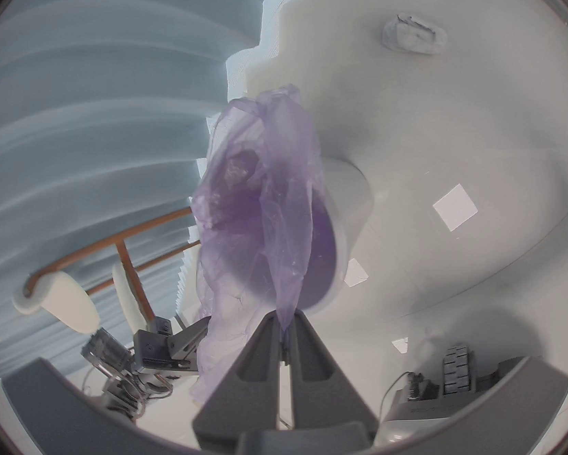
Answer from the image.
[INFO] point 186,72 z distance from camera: 309 mm.
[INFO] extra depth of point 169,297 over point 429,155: 1380 mm.
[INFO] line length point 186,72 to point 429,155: 557 mm.
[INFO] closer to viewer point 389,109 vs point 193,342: Point 193,342.
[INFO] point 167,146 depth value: 430 mm.
